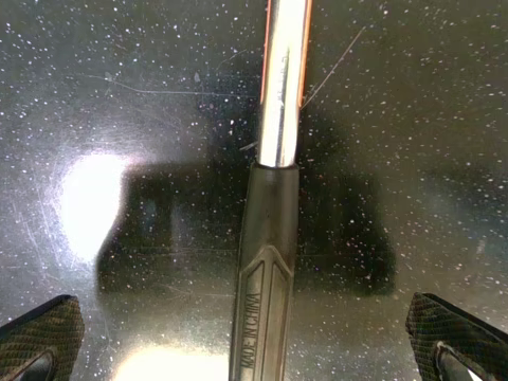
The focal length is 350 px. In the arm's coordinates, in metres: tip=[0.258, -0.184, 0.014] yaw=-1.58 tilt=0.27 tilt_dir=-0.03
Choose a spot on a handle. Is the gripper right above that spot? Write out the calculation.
Handle: pixel (270, 218)
Where the gripper would land: (246, 300)
Gap right in the picture ≈ 0.005 m
Gap up in the picture ≈ 0.026 m
Picture right, in the arm's axes = (cos(yaw), sin(yaw)) = (cos(-1.58), sin(-1.58)) = (-0.009, -1.000)
Picture up, in the arm's axes = (-sin(yaw), cos(yaw)) = (1.000, -0.009)
Move = gap right × picture right + gap up × picture up = 0.005 × (-0.009, -1.000) + 0.026 × (1.000, -0.009) = (0.026, -0.005) m
Target = tip + move = (0.258, -0.184) + (0.026, -0.005) = (0.284, -0.189) m
Distance to move = √(0.026² + (-0.005)²) = 0.026 m
Lined up (within 0.02 m)? 0.026 ≥ 0.02, so no
